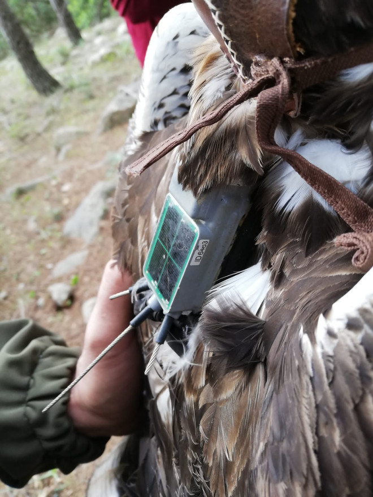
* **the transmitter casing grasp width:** 1.4 inches.
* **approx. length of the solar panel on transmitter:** 2.1 inches.
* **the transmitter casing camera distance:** 12.5 inches.
